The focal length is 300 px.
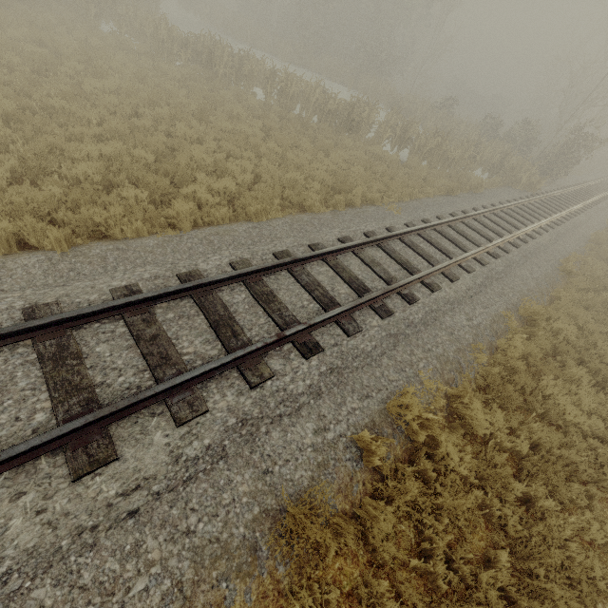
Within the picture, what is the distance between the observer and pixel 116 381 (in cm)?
382

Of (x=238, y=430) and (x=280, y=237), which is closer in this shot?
(x=238, y=430)

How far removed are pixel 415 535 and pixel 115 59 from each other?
774 inches

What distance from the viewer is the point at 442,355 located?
20.2ft

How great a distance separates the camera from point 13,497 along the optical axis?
9.30ft

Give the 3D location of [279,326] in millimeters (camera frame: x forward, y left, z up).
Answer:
(5160, 411, -379)

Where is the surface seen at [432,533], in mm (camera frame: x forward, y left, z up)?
(4195, -1776, -3166)

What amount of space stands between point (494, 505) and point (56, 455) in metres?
5.75

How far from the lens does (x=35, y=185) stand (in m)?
6.93

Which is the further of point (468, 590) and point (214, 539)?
point (468, 590)

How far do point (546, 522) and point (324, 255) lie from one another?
5816mm

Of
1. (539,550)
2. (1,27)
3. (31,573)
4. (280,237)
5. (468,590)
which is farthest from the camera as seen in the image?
(1,27)

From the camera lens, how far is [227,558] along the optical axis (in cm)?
313

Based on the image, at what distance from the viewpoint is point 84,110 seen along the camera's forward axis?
31.1ft

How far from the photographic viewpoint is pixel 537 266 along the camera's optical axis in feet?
35.9

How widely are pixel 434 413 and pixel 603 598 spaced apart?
3170 mm

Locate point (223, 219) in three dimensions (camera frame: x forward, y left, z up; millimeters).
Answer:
(7672, 2026, 2122)

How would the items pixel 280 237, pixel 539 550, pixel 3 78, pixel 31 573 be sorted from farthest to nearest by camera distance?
pixel 3 78 → pixel 280 237 → pixel 539 550 → pixel 31 573

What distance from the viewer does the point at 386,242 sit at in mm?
8336

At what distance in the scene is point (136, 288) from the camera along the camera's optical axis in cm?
484

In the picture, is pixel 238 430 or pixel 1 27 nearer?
pixel 238 430

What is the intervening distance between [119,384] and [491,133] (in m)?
34.8
